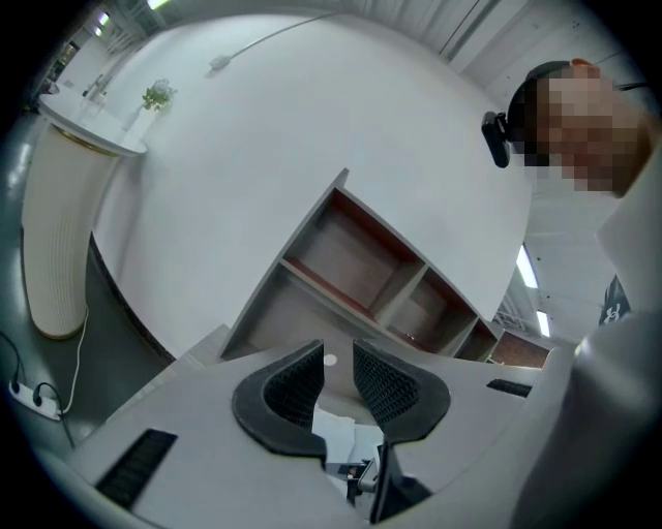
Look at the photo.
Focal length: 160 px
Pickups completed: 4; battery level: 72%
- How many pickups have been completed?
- 4 pickups have been completed.
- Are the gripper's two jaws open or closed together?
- The jaws are open, with a gap between them.
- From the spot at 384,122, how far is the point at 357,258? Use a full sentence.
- The estimated distance from the point at 357,258 to the spot at 384,122 is 55.4 centimeters.
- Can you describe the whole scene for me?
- A gripper with two black textured jaws points toward a wooden unit with open compartments, set against a large white wall. On the left there is a white ribbed counter with a plant on top and a power strip on the floor beside it. A person with a blurred face and dark headgear is at the upper right.
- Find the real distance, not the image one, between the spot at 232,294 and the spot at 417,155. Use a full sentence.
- The direct distance between the spot at 232,294 and the spot at 417,155 works out to 84.6 centimeters.
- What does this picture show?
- It is a fisheye view past a black-jawed gripper toward an open-compartment wooden unit, with a white wall behind and a person at the right.
